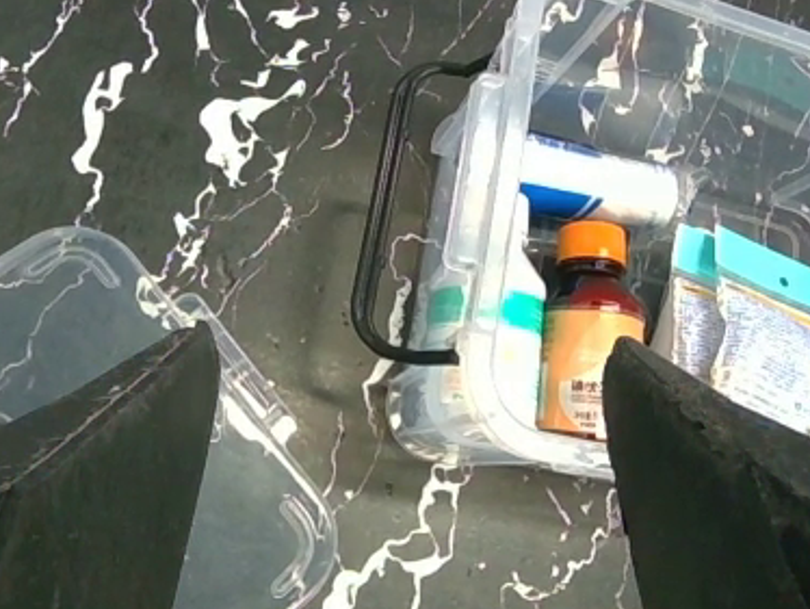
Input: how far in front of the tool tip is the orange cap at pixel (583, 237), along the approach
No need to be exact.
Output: 15 centimetres forward.
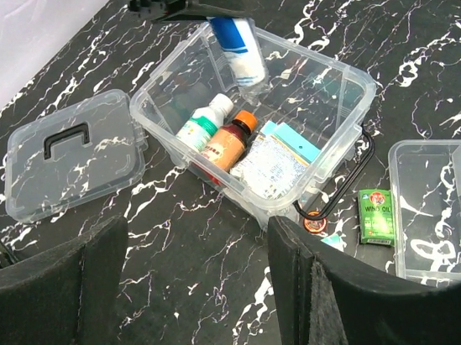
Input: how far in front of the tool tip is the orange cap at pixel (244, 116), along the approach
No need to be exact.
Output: 25 centimetres forward.
